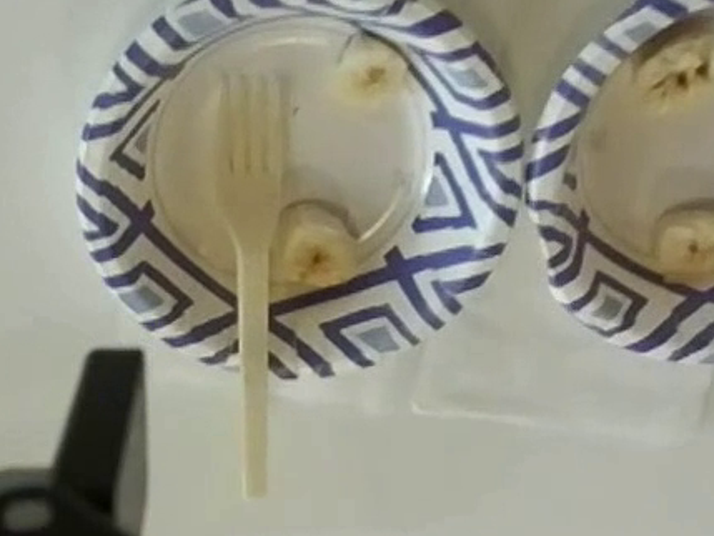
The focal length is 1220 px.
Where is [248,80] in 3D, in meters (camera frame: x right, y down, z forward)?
(-0.038, -0.065, 0.422)

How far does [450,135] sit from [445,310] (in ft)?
0.202

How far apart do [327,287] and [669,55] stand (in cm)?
14.3

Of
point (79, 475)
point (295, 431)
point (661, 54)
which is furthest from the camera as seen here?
point (295, 431)

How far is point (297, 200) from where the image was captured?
44.5 centimetres

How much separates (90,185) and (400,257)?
119mm

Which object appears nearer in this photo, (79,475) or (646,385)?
(79,475)

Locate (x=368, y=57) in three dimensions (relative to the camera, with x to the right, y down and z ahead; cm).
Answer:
(0.3, -7.1, 41.2)

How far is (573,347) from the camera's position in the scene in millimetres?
492

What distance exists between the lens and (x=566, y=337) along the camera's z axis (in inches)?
19.26

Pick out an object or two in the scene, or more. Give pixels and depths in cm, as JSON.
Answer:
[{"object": "paper bowl", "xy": [122, 172], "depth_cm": 40.7}]

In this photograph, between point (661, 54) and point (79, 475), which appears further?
point (661, 54)

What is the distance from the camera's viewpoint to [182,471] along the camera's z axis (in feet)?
1.620

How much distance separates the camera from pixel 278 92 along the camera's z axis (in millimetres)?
425

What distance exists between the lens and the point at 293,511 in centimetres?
51.2

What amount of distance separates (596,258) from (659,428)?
10.0 cm

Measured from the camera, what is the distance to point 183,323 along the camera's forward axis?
0.428 metres

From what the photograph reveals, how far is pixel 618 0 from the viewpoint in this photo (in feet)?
1.412
